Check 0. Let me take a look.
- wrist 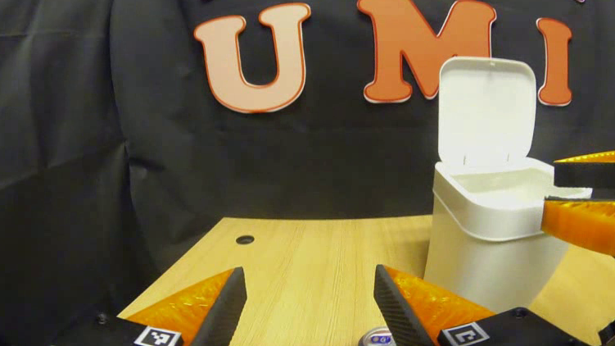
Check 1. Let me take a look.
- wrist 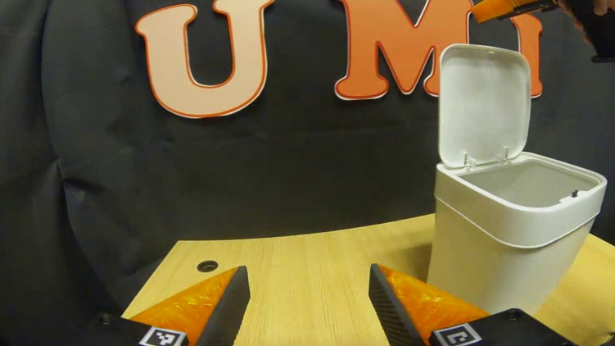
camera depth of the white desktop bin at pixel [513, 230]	14.5 centimetres
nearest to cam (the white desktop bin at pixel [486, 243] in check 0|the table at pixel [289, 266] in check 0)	the white desktop bin
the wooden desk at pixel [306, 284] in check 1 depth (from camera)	44.4 centimetres
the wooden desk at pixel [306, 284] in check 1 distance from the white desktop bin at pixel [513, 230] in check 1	38.2 centimetres
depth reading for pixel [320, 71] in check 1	39.6 centimetres
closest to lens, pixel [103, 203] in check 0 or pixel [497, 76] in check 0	pixel [497, 76] in check 0
